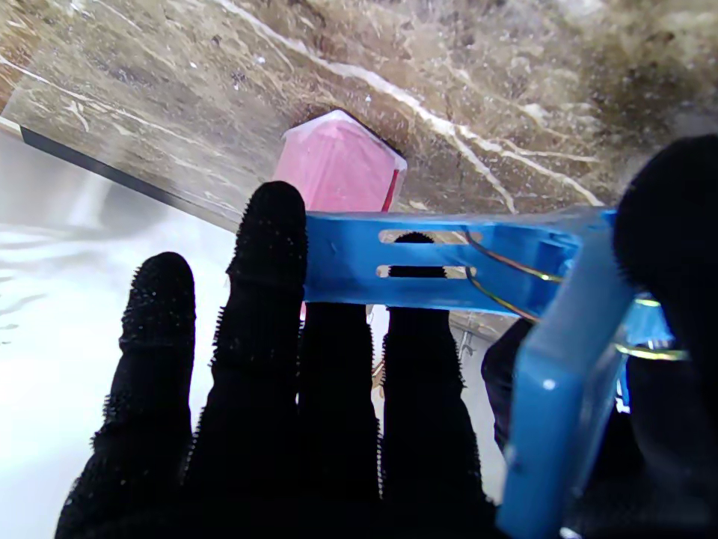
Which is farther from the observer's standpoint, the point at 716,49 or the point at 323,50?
the point at 323,50

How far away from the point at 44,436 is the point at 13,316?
0.161 metres

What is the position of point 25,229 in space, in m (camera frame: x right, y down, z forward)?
(-0.424, -0.051, 0.489)

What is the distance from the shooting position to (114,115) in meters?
0.310

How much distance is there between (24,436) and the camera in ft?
1.614

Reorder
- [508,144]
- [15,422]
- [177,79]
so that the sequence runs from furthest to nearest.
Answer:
[15,422] > [177,79] > [508,144]

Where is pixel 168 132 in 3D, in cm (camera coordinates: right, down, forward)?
(-14.9, -10.7, 31.0)

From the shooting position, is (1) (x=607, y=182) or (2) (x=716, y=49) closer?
(2) (x=716, y=49)

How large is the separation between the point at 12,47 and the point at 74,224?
12.65 inches

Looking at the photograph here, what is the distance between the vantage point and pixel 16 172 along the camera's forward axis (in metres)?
0.482

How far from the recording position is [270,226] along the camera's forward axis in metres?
0.092

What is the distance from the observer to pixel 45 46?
0.234 metres

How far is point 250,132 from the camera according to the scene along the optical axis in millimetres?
263

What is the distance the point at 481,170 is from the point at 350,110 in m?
0.076

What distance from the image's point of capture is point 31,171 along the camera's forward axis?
491mm

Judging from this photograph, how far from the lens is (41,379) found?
1.646 feet

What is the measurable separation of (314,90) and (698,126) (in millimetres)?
151

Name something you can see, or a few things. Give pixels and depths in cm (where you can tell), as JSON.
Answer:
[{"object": "clip", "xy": [436, 263]}, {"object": "bottle", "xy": [339, 162], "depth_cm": 20.2}]
